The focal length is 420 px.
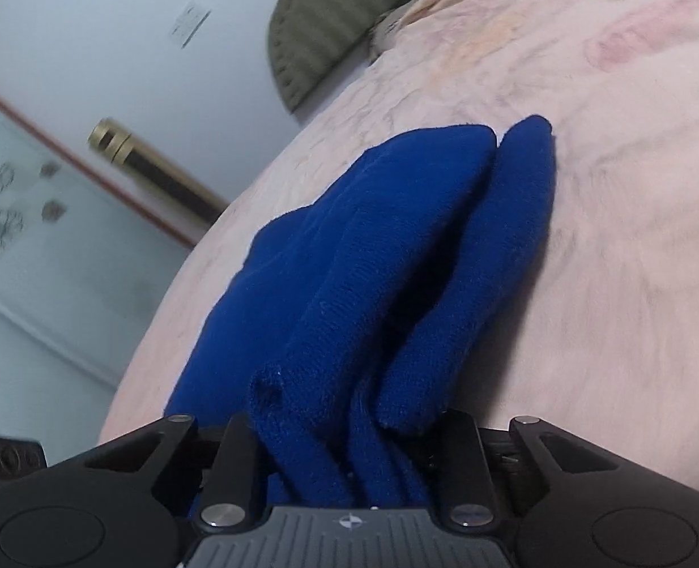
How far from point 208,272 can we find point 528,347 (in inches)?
22.73

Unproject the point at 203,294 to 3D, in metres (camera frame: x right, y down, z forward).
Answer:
(-0.202, 0.014, 0.562)

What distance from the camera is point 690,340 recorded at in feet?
0.25

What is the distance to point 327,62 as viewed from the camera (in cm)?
131.7

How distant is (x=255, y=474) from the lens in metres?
0.07

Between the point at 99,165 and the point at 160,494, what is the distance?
73.99 inches

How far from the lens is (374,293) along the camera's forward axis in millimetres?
97

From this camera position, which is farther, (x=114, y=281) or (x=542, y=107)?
(x=114, y=281)

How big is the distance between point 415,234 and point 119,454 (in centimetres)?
8.6

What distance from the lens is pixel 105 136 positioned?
122.6 centimetres

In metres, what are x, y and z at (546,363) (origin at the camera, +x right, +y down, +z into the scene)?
(0.057, 0.023, 0.111)

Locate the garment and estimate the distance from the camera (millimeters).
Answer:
(400, 253), 103 millimeters

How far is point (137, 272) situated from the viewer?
146.4 cm

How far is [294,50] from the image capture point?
1.29 m

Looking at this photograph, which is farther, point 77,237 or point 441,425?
point 77,237

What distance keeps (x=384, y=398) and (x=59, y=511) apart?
0.227 feet

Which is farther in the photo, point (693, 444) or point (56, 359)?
point (56, 359)

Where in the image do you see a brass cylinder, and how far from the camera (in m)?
[149,169], 1.308 m

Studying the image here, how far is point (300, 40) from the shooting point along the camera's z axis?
4.154 feet
